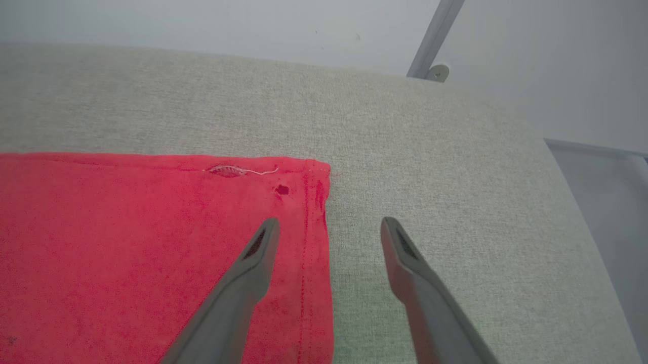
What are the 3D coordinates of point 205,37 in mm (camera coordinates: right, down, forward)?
(-180, -218, 379)

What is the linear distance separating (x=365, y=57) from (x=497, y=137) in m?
0.263

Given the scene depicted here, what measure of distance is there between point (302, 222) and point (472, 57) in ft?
1.597

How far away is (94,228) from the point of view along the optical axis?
14.7cm

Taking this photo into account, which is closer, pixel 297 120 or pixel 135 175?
pixel 135 175

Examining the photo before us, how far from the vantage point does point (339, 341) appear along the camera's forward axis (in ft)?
0.470

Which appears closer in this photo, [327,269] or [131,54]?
[327,269]

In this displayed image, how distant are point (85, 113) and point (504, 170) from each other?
361 mm

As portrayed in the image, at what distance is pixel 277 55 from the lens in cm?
41.4

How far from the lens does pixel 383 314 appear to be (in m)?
0.154

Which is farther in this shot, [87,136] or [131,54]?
[131,54]

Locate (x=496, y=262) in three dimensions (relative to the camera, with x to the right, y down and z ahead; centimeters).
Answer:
(12.9, 6.2, 18.5)

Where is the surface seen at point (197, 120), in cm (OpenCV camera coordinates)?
(-10.1, -4.8, 20.0)

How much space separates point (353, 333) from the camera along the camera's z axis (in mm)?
147

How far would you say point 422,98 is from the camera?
10.42 inches

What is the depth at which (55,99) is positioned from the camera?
0.191 m

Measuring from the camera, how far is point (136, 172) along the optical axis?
169mm

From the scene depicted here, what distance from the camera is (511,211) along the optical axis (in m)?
0.211

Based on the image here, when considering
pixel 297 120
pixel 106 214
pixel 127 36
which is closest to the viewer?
pixel 106 214

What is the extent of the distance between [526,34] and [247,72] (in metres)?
0.493

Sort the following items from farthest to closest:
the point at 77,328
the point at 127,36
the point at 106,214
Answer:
the point at 127,36 → the point at 106,214 → the point at 77,328

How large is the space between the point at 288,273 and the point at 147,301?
0.078 m
